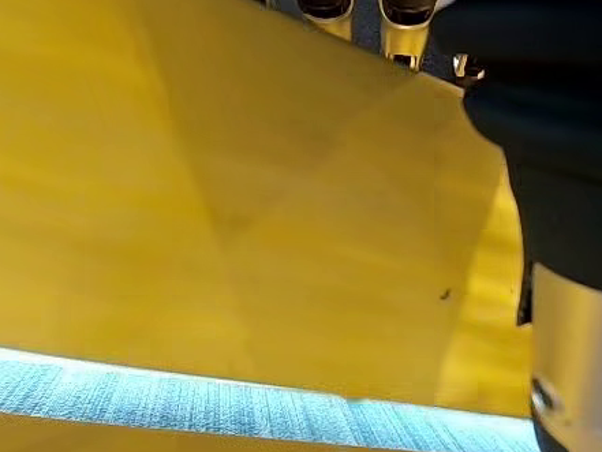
The camera is separated from pixel <479, 197> by 0.12 m.
The range from the camera to pixel <60, 325> is 0.14 m.
The distance from pixel <33, 197> to pixel <370, 159> is 0.09 m.
The camera's distance to pixel <139, 354> comes out to 0.14 m.
The camera is separated from pixel <58, 78> by 0.11 m.
The z-distance from the camera to pixel <485, 224> is 0.13 m.
